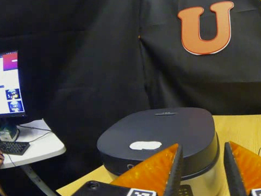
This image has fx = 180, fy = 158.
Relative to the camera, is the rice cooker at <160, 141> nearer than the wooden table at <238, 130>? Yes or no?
yes
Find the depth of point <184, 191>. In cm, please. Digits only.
22.6
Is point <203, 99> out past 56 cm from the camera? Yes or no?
yes
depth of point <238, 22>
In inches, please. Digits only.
24.3
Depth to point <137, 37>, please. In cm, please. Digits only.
111.2
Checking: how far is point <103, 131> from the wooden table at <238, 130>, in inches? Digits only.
30.4
